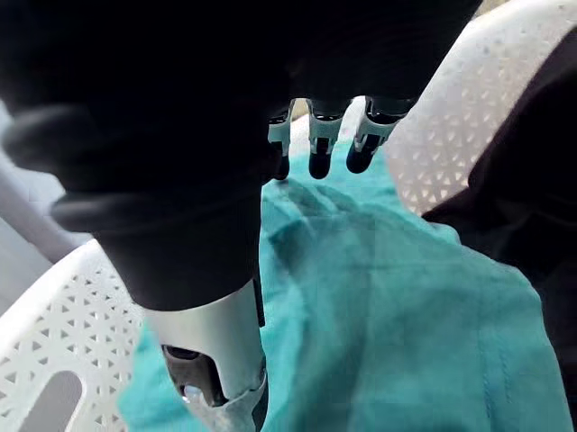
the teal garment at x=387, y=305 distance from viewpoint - 13.4 centimetres
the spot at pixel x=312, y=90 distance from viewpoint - 7.2 centimetres
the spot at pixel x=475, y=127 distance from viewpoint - 20.2 centimetres
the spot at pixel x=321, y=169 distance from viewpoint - 15.6 centimetres
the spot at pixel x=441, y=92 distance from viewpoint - 19.9 centimetres
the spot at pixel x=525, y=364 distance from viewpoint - 10.4 centimetres
